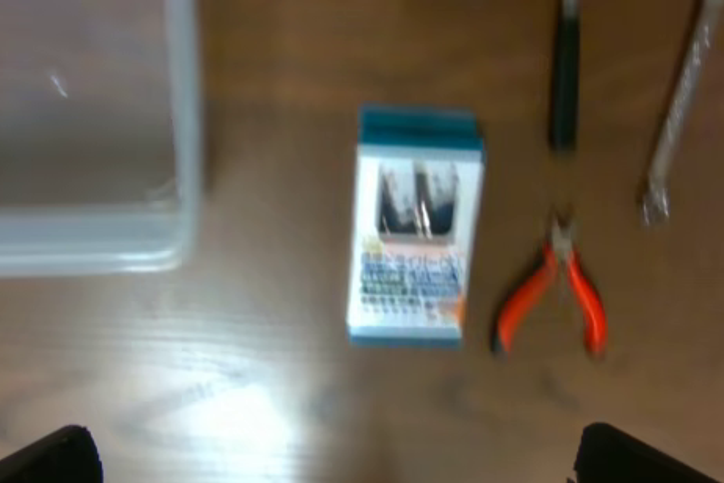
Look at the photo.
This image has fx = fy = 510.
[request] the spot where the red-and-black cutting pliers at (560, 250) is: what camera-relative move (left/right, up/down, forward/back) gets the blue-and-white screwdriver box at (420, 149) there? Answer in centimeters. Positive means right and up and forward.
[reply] 10.0, -5.9, 3.3
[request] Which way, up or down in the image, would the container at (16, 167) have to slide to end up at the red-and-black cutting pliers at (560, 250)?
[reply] down
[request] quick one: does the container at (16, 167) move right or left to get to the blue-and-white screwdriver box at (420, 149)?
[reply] right
